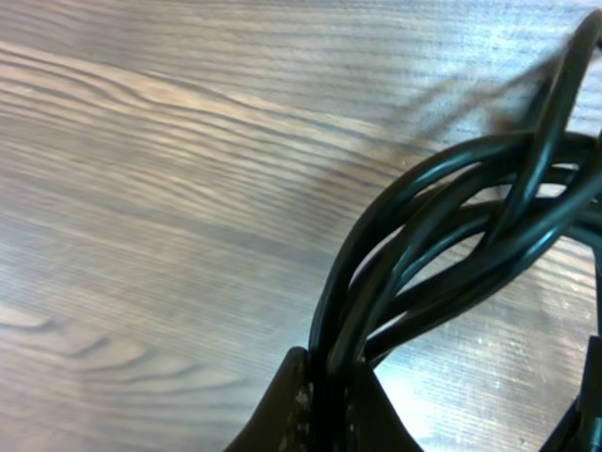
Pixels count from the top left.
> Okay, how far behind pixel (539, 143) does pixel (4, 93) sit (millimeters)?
162 millimeters more distance.
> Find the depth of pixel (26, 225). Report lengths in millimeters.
About 262 millimeters.
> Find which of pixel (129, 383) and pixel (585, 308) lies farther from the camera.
Pixel (129, 383) lies farther out.
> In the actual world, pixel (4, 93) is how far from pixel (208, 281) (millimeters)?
Roughly 158 millimeters in a straight line.
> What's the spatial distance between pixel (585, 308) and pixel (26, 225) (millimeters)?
It's about 325 millimeters.
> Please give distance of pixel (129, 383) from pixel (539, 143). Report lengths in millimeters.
Approximately 276 millimeters.
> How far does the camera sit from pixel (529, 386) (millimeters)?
Around 216 millimeters.
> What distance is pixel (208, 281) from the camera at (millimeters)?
It's 244 millimeters away.
